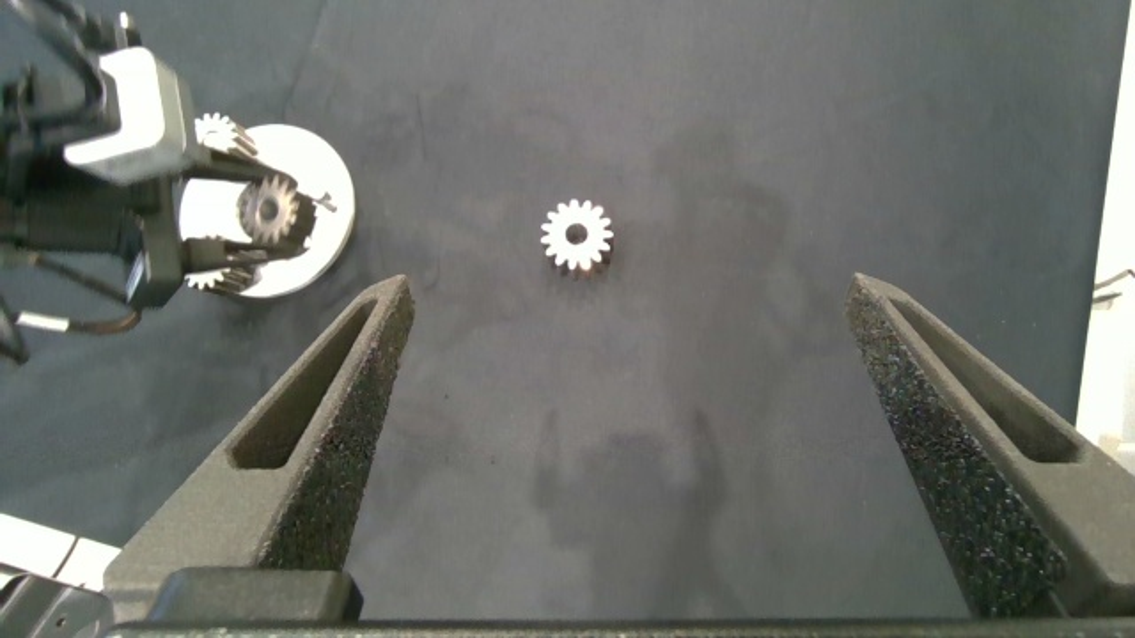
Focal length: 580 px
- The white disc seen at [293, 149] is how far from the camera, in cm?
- 44.9 centimetres.
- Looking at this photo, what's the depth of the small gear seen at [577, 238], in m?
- About 0.421 metres.
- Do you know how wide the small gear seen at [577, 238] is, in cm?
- Maybe 4.9 centimetres.
